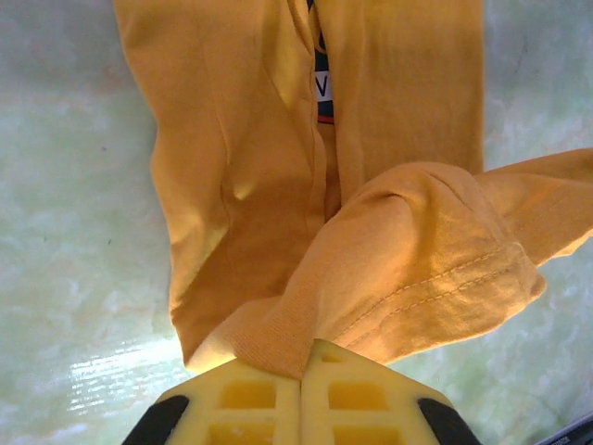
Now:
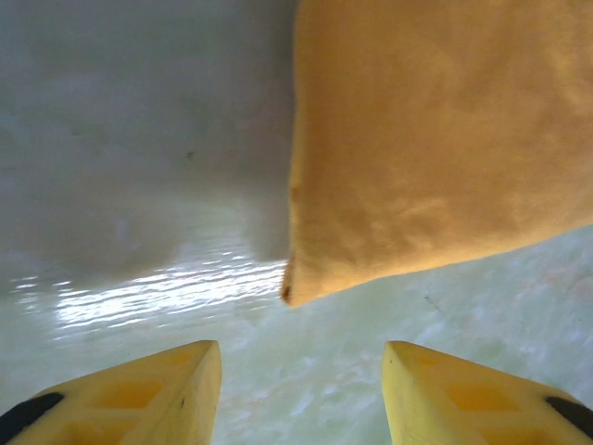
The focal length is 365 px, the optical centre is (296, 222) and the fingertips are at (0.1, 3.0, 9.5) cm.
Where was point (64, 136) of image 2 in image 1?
[40, 242]
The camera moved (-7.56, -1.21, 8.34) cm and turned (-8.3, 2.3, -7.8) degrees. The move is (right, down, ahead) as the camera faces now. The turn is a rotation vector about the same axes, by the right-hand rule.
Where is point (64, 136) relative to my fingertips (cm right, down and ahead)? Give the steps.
Same point in image 1: (40, 242)
Lens distortion: small
Without the rotation = (40, 242) rotated by (8.3, -2.3, 7.8) degrees = (18, 152)
Disparity in x = 18 - 64 = -46 px
Pixels from centre = 18 - 296 = -278 px
Depth = (focal length · move right - pixels from centre · move ahead) / disparity = (365 · (-7.56) - (-278) · 8.34) / (-46) = (-2759.4 - (-2318.52)) / (-46) = -440.88 / (-46) = 9.6 cm
Right of the camera = (x - centre x) · depth / focal length = (64 - 296) · 9.6 / 365 = -6.1 cm
Down from the camera = (y - centre y) · depth / focal length = (136 - 222) · 9.6 / 365 = -2.3 cm
Offset = (right, down, depth) - fingertips = (-6.1, -2.3, 9.6) - (0.1, 3.0, 9.5) = (-6.2, -5.3, 0.1) cm
Between the fingers? no
